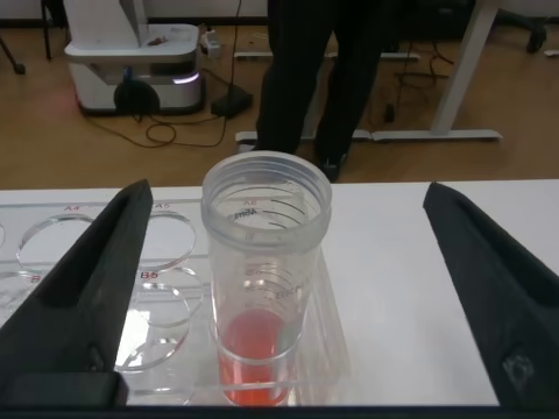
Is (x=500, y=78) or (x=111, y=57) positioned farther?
(x=500, y=78)

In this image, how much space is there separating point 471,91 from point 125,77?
1.793 meters

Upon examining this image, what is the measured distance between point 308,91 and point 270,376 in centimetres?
111.9

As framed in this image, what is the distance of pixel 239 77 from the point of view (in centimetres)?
210.7

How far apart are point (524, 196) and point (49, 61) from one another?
2.593m

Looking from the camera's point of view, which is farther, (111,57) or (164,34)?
(164,34)

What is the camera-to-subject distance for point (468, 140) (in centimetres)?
171.9

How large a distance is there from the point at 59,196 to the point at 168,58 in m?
1.510

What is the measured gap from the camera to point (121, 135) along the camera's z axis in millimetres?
1606

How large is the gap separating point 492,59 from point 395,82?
81.3cm

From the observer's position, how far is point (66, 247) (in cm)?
21.9

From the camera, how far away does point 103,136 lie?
62.64 inches

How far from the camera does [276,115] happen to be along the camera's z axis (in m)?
1.202

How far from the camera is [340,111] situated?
1276 mm

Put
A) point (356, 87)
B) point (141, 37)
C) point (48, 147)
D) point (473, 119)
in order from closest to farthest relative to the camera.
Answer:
point (356, 87)
point (48, 147)
point (141, 37)
point (473, 119)

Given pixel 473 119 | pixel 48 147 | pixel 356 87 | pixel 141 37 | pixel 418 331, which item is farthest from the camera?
pixel 473 119

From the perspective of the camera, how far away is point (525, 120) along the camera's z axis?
187.8 centimetres

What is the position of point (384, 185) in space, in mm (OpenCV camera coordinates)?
(78, -18, 283)

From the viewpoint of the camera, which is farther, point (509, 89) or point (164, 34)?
point (509, 89)

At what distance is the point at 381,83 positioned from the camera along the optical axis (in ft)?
6.961

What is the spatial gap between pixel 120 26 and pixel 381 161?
1.222 meters

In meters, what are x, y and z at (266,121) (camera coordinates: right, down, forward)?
(-0.046, -0.290, 1.241)

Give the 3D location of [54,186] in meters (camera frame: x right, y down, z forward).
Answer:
(-0.831, -0.084, 1.336)
